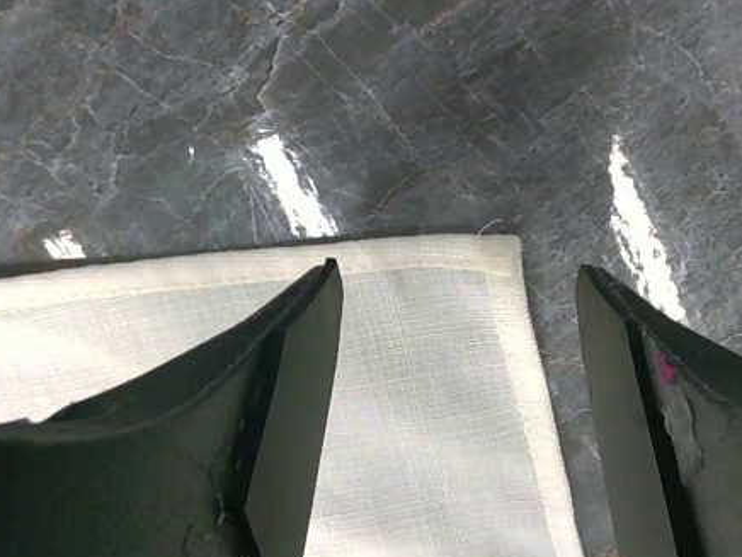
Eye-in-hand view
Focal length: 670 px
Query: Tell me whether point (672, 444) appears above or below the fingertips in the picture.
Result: below
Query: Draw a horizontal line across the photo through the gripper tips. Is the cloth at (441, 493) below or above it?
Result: below
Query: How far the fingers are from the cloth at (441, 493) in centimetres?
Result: 8.6
